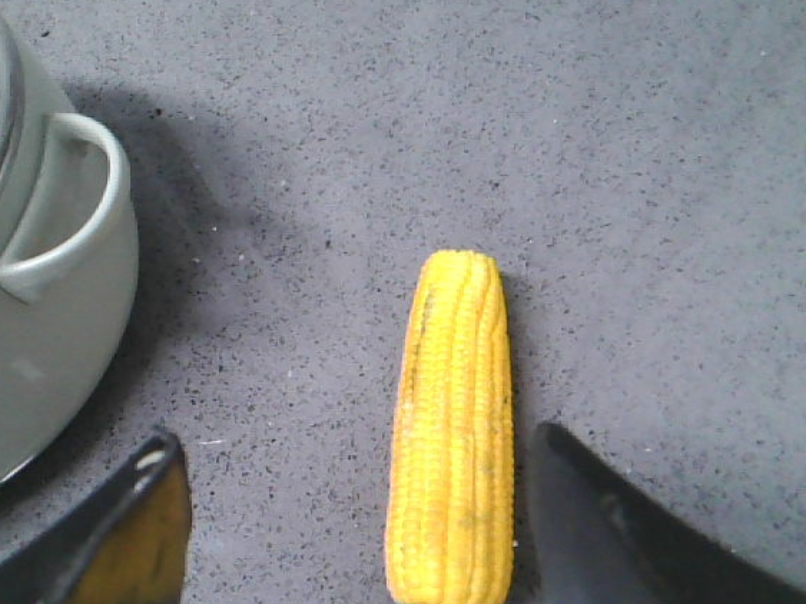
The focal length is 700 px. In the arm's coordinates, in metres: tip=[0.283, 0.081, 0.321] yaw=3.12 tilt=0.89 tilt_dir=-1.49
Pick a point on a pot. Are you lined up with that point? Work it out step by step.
Pot: at (15, 236)
Spot straight below the gripper: (414, 594)
Offset right in the picture ≈ -0.130 m
Offset up in the picture ≈ 0.114 m
Picture right, in the arm's axes = (cos(yaw), sin(yaw)) = (cos(3.12), sin(3.12)) = (-1.000, 0.022)
Picture up, in the arm's axes = (-sin(yaw), cos(yaw)) = (-0.022, -1.000)
Move = offset right · picture right + offset up · picture up = -0.130 · (-1.000, 0.022) + 0.114 · (-0.022, -1.000) = (0.127, -0.117) m
New position = tip + move = (0.283, 0.081) + (0.127, -0.117) = (0.410, -0.036) m
Distance to move = √(0.127² + (-0.117)²) = 0.173 m
Lined up (within 0.02 m)? 0.173 ≥ 0.02, so no
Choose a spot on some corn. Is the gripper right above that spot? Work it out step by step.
Corn: at (451, 480)
Spot straight below the gripper: (414, 594)
Offset right in the picture ≈ 0.017 m
Offset up in the picture ≈ 0.039 m
Picture right, in the arm's axes = (cos(yaw), sin(yaw)) = (cos(3.12), sin(3.12)) = (-1.000, 0.022)
Picture up, in the arm's axes = (-sin(yaw), cos(yaw)) = (-0.022, -1.000)
Move = offset right · picture right + offset up · picture up = 0.017 · (-1.000, 0.022) + 0.039 · (-0.022, -1.000) = (-0.018, -0.039) m
New position = tip + move = (0.283, 0.081) + (-0.018, -0.039) = (0.265, 0.042) m
Distance to move = √((-0.018)² + (-0.039)²) = 0.043 m
Lined up (within 0.02 m)? 0.043 ≥ 0.02, so no
